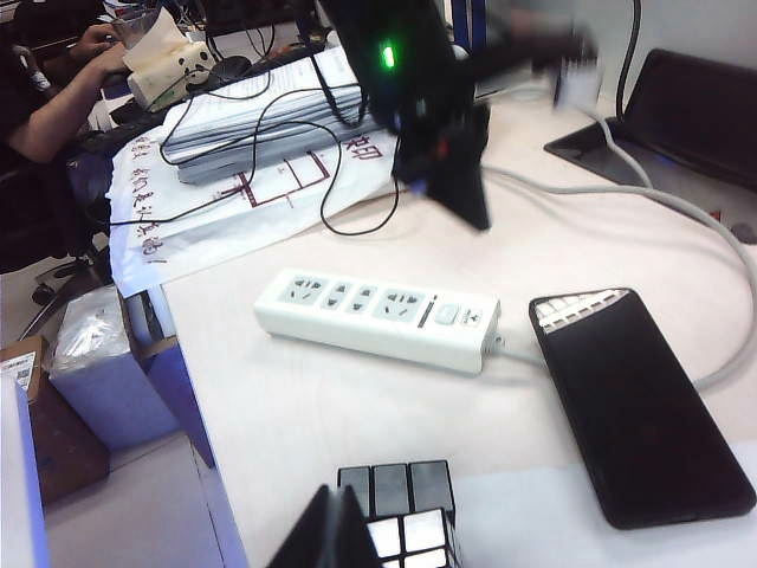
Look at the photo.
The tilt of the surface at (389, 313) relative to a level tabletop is 1 degree.
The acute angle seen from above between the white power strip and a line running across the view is 23 degrees.
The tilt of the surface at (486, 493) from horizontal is 0 degrees.
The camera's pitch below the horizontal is 39 degrees.
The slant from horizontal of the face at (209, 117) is 1 degree.
